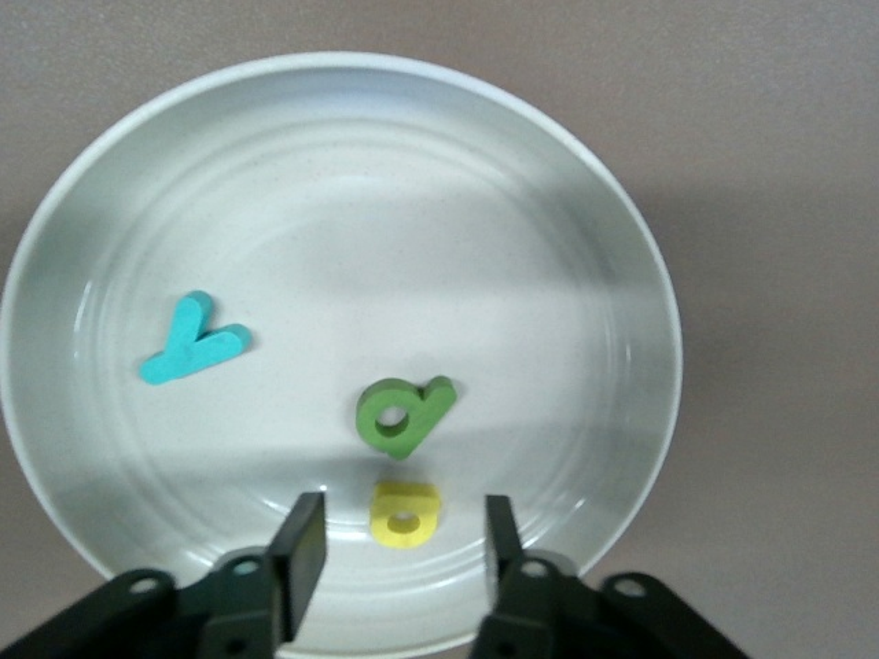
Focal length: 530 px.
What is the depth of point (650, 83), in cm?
16.0
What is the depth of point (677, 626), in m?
0.096
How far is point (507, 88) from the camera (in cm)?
15.7
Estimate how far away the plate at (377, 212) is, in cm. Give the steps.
Physical size: about 19.3 cm
Opposite edges: (34, 216), (651, 483)
Apparent size = sqrt((651 - 34)^2 + (483 - 216)^2) = 672 px
Distance = focal length * physical size / apparent size = 530 * 19.3 / 672 = 15.2 cm
